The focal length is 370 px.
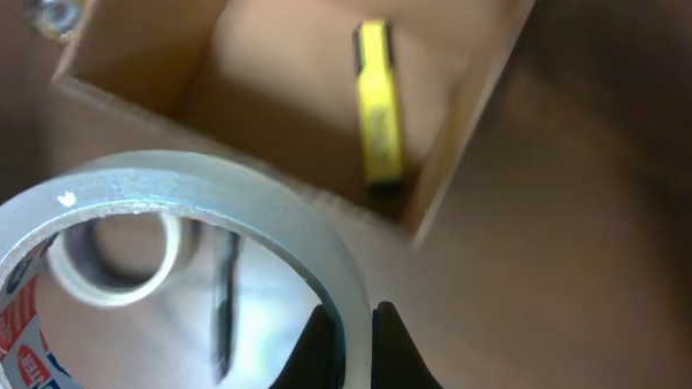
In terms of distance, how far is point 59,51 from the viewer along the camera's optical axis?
11.02 inches

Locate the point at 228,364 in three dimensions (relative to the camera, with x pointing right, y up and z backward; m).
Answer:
(-0.086, -0.125, -0.273)

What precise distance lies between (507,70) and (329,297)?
23.7 centimetres

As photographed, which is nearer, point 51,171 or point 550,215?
point 550,215

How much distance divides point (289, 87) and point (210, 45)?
6.7cm

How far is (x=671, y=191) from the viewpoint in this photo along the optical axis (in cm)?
25.2

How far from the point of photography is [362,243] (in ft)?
0.873

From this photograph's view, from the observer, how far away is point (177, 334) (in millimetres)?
275

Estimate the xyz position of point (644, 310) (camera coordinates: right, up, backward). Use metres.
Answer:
(0.208, -0.081, -0.254)

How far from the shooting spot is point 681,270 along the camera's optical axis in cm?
25.2

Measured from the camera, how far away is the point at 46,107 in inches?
11.05

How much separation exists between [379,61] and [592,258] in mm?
202

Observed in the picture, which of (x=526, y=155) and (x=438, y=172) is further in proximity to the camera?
(x=526, y=155)

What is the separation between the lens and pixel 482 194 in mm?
261

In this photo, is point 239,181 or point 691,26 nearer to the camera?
point 239,181

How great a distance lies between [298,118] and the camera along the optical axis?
0.268 meters

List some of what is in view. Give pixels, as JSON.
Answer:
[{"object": "container", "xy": [466, 113]}]

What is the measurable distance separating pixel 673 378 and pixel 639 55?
225 mm
